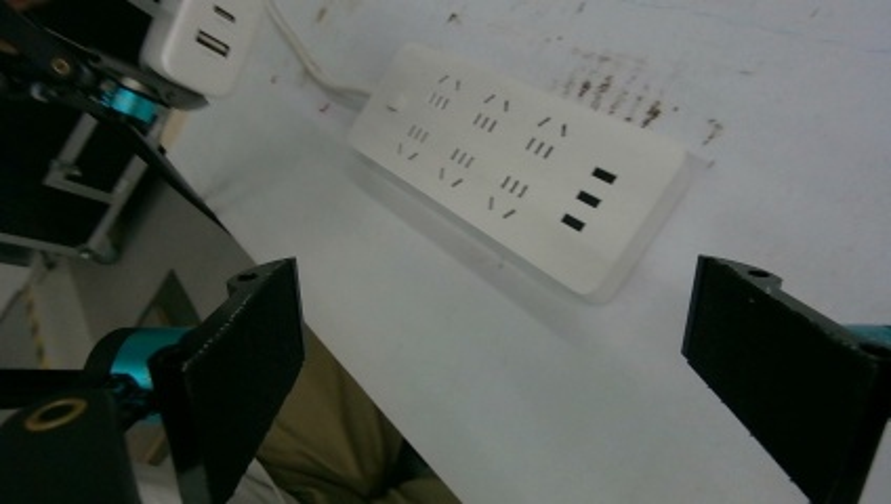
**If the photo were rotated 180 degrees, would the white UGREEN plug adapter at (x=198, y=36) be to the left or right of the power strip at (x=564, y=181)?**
right

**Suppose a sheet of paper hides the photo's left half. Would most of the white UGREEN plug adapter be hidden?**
yes

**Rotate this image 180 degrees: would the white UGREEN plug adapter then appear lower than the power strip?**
yes

